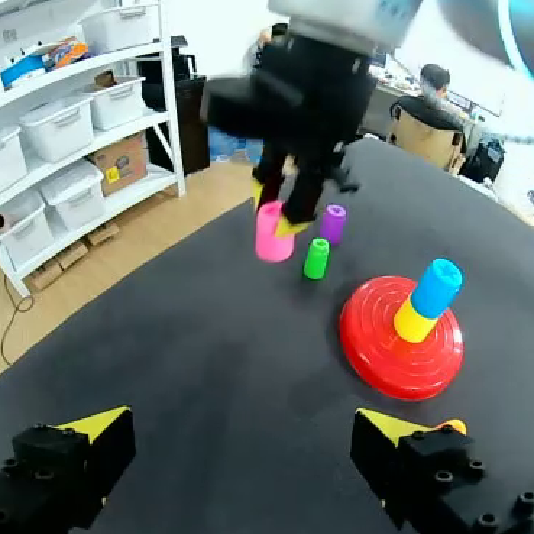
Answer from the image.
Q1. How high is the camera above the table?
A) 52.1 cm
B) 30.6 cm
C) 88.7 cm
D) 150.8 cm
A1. B)

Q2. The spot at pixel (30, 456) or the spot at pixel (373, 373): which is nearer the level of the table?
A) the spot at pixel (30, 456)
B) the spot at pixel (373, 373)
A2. B)

